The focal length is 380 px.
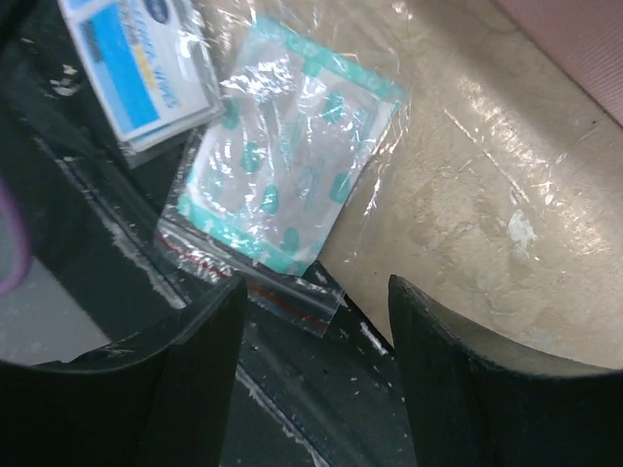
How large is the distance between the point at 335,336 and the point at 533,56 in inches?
5.32

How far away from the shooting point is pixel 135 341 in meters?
0.085

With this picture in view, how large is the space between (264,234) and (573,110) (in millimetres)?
127

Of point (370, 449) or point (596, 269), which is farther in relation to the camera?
point (370, 449)

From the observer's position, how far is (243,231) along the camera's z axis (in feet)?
0.541

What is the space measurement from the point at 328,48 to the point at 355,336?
0.121 meters

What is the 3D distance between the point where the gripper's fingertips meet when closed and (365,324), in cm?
3.7

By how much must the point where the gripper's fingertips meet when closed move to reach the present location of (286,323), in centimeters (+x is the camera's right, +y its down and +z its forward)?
(-1.4, 2.1, 2.7)

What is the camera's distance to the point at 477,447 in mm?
69

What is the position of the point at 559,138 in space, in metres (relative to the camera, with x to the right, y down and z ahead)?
(0.089, -0.037, 0.140)

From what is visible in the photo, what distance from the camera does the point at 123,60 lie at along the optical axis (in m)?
0.149

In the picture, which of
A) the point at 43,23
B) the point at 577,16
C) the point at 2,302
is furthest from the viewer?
the point at 2,302

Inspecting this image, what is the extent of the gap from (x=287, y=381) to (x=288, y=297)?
0.042 meters

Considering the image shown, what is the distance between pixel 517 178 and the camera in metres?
0.146

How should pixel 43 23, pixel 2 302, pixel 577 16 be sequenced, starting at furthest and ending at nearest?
1. pixel 2 302
2. pixel 43 23
3. pixel 577 16

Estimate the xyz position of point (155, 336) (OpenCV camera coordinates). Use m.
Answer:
(-0.038, 0.022, 0.087)

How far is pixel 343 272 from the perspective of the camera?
16.9 cm

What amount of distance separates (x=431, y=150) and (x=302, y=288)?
0.080 m

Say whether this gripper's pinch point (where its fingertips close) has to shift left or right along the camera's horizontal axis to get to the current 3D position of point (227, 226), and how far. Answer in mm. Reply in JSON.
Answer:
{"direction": "left", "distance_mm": 38}

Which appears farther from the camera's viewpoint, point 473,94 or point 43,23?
point 43,23

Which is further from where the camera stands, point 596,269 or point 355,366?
point 355,366

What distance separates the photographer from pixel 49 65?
6.62 inches

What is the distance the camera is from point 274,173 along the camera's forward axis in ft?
0.526

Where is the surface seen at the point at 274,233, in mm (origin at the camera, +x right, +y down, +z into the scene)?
(-19, -3, 164)

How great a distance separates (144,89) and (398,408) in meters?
0.175

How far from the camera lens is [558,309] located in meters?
0.155

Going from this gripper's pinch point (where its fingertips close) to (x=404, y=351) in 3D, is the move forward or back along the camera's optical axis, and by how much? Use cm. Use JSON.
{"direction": "back", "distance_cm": 2.9}
